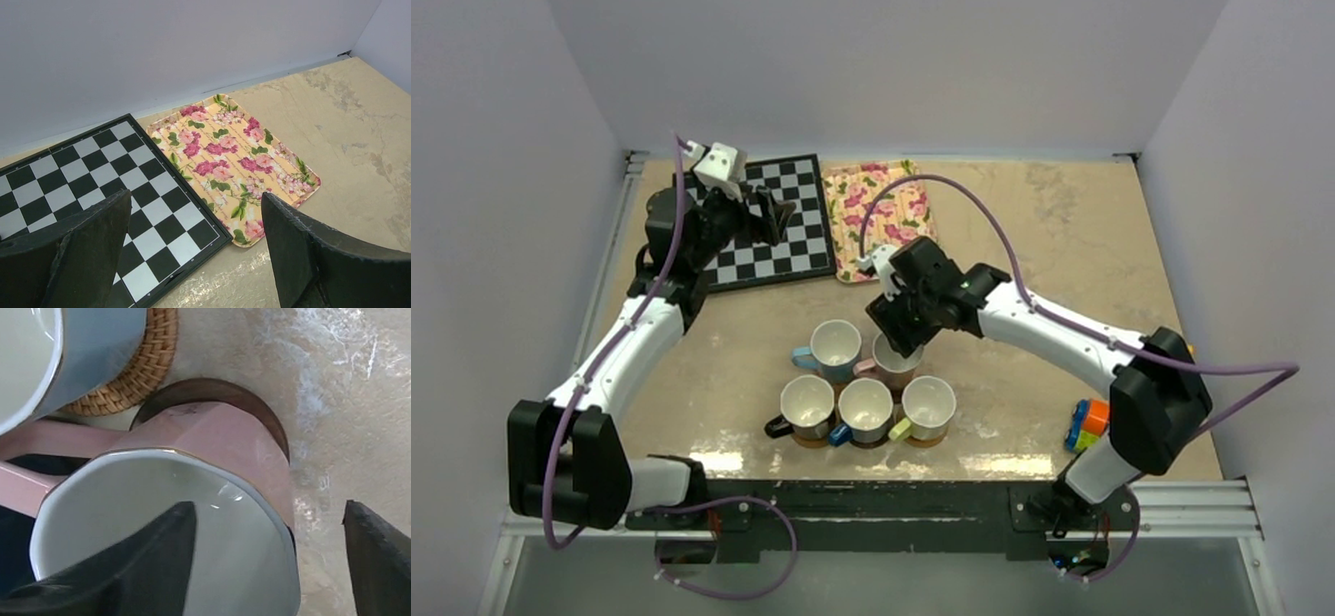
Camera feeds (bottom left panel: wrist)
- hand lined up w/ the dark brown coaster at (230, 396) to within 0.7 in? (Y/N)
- N
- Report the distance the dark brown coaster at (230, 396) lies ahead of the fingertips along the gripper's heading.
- 8.9 cm
